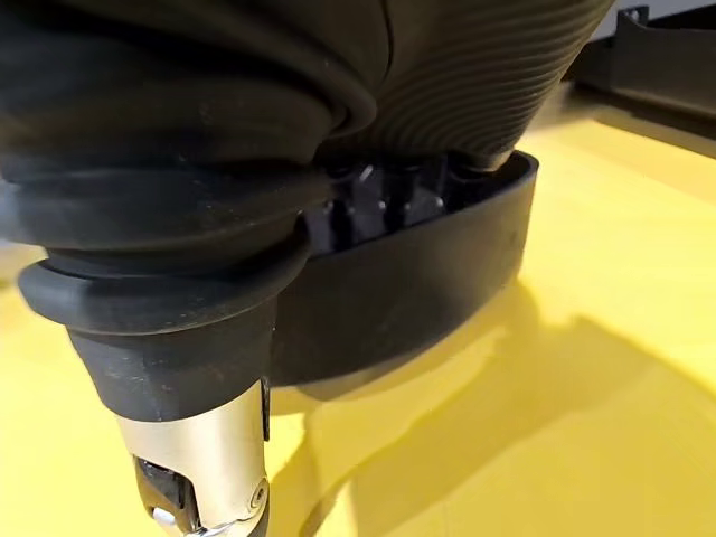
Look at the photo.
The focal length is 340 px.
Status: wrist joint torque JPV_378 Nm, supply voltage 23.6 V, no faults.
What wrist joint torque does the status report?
The reported wrist joint torque is JPV_378 Nm.
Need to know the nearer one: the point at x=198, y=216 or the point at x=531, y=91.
the point at x=198, y=216
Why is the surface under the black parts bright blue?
It isn't blue, the surface under them is yellow.
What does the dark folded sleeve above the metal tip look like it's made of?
It looks like flexible black rubber or a similar soft plastic.
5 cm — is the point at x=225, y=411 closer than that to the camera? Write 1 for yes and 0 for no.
0
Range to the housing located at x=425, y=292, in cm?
~10.7 cm
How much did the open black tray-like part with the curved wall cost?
Can't tell the price of that part from the photo.
